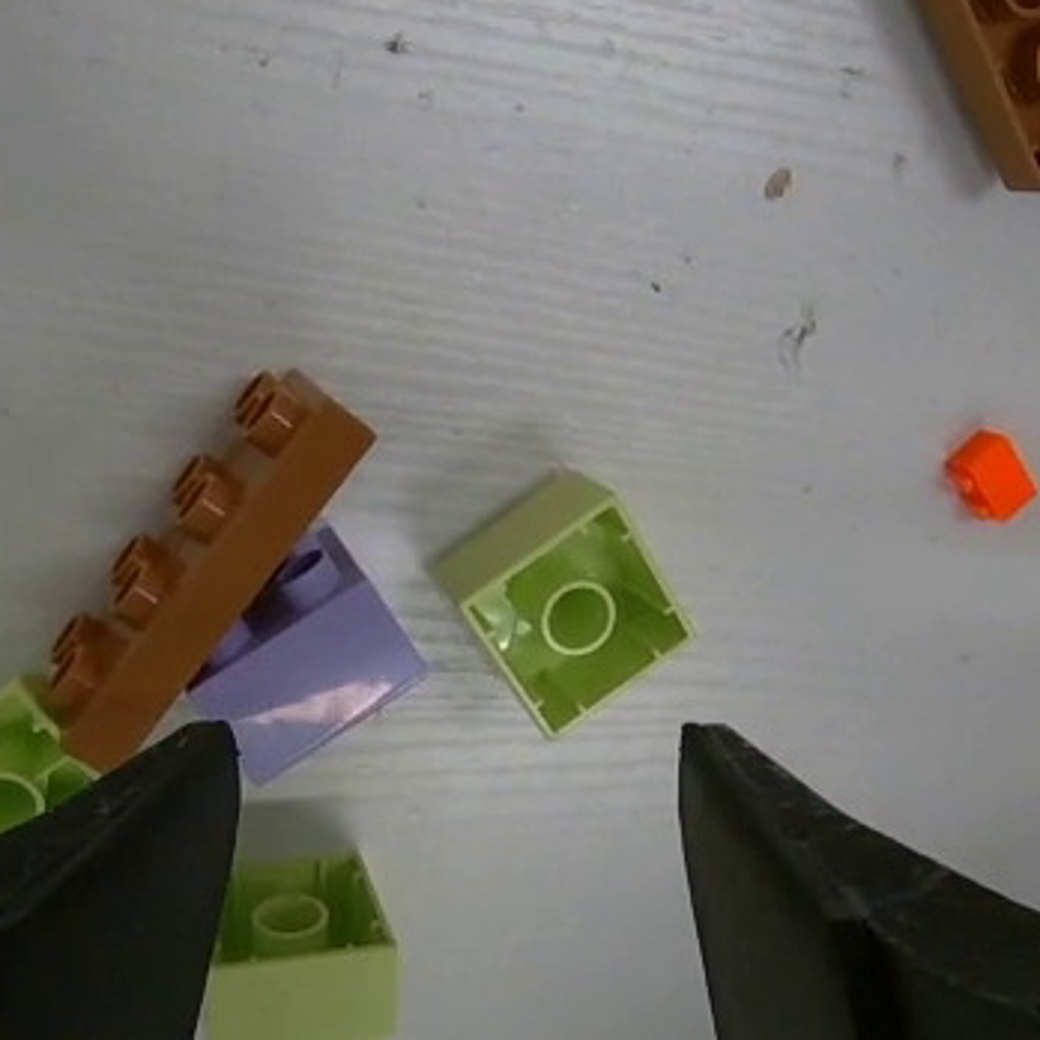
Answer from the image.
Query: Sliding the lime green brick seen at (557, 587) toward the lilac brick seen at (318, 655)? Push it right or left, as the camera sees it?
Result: Left
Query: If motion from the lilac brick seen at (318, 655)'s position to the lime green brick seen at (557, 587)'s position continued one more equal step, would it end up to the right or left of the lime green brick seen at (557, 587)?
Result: Right
